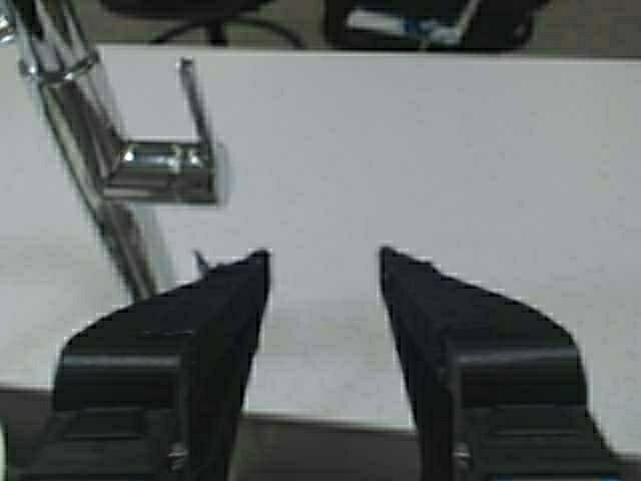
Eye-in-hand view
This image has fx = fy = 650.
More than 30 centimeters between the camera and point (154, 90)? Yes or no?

yes

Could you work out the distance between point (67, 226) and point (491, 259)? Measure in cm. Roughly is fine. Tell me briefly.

Around 38 centimeters, point to point.

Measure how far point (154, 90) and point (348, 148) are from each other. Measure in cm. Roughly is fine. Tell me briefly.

24 centimeters

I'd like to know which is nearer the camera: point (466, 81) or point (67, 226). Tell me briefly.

I'd say point (67, 226).

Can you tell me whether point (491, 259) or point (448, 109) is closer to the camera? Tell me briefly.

Point (491, 259), I think.

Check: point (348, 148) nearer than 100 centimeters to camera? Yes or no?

yes

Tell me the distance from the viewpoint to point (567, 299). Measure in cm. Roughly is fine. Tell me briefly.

Roughly 51 centimeters.

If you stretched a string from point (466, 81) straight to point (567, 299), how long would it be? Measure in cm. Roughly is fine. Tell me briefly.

About 30 centimeters apart.

